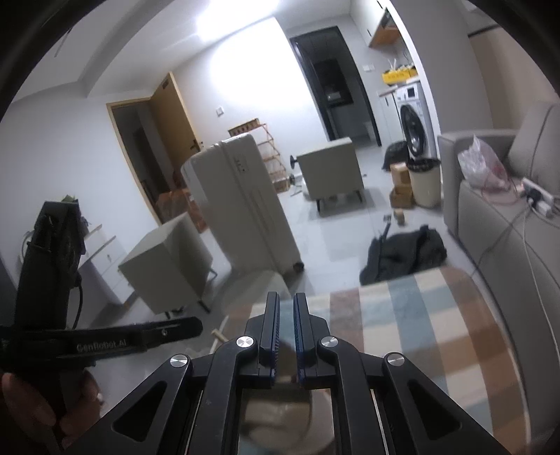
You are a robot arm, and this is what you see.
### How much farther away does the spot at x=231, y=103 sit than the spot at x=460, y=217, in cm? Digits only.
155

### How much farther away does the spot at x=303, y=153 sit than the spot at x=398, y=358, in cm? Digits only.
139

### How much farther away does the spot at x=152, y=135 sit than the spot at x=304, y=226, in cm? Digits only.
106

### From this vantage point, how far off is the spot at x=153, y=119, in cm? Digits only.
234

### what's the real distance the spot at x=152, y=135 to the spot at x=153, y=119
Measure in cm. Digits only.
36

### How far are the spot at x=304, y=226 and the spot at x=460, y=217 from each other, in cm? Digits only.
107

